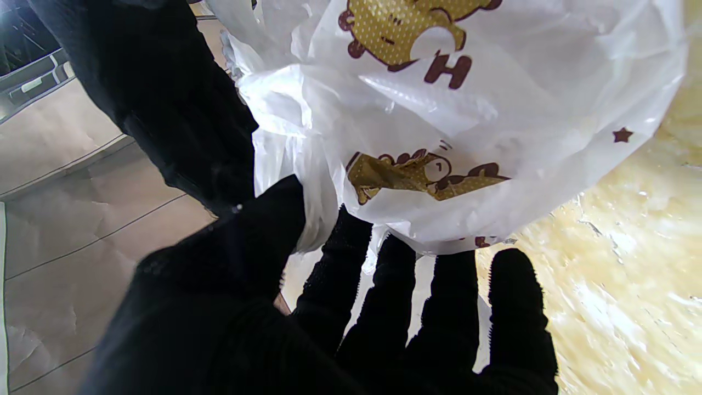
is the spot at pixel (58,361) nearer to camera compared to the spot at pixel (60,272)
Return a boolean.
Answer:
true
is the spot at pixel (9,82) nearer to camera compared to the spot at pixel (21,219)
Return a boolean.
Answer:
false
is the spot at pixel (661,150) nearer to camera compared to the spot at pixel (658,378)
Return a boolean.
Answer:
true
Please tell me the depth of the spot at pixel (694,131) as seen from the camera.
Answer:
approximately 14.1 cm
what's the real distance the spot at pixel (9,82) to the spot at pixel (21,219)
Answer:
approximately 43.3 cm
